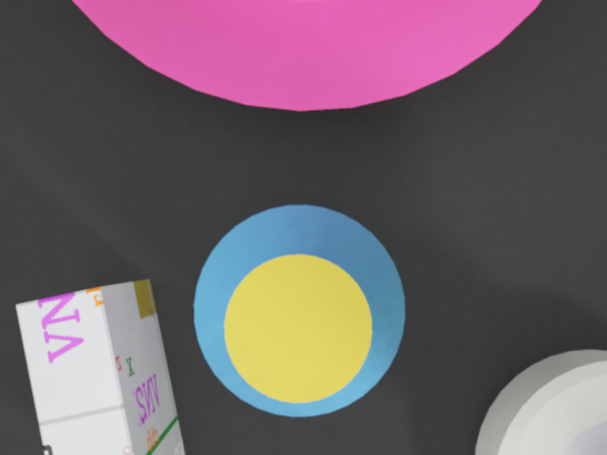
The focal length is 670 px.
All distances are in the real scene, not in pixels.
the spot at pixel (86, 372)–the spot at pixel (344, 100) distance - 136 millimetres
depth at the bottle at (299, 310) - 137 millimetres
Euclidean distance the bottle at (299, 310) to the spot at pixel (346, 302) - 10 millimetres
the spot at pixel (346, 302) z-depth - 137 millimetres
